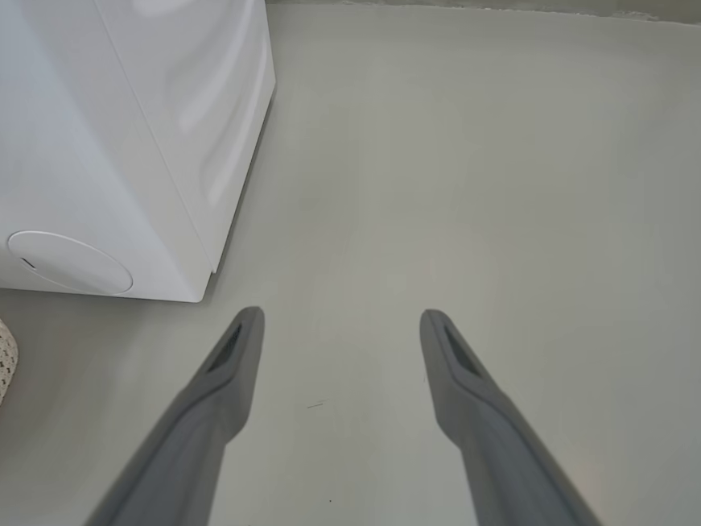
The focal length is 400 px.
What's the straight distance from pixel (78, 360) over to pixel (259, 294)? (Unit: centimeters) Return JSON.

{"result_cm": 18.8}

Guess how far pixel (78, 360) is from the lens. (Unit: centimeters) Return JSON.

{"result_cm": 37.1}

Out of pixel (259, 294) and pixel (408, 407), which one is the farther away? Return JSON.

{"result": "pixel (259, 294)"}

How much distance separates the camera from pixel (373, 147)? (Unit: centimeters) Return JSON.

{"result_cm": 53.7}

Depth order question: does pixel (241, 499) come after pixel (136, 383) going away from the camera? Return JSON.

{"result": false}

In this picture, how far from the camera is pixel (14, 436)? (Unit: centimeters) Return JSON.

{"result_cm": 33.1}

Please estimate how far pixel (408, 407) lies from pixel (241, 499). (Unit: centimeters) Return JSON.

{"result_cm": 15.4}

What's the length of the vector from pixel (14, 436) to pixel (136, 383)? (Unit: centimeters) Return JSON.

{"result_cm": 11.5}

